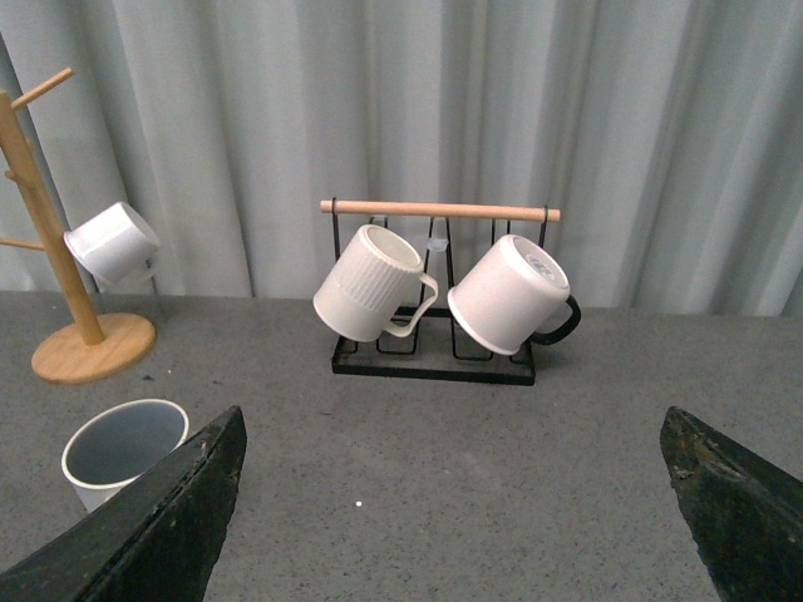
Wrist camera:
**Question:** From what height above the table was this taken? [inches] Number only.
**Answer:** 13.8

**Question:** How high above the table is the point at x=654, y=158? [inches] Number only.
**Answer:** 8.1

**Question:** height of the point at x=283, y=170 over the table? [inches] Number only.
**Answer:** 7.2

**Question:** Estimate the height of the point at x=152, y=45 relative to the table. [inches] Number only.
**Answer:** 12.7

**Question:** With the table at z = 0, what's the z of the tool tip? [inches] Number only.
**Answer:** 11.0

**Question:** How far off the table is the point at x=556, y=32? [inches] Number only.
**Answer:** 13.2

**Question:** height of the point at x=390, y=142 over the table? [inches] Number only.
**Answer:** 8.4

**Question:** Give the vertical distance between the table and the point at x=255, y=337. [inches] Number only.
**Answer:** 0.0

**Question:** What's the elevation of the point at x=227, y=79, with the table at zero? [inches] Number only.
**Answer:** 11.2

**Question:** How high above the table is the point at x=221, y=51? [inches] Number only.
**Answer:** 12.4

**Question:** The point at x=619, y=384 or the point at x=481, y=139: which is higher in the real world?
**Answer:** point at x=481, y=139

